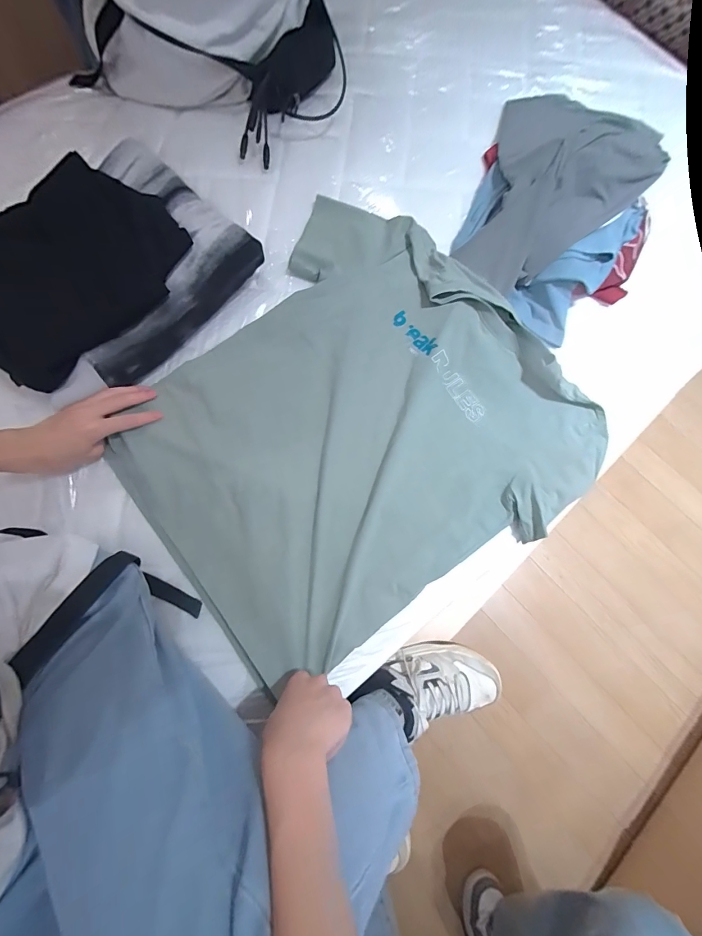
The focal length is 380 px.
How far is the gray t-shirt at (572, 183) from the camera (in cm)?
54.1
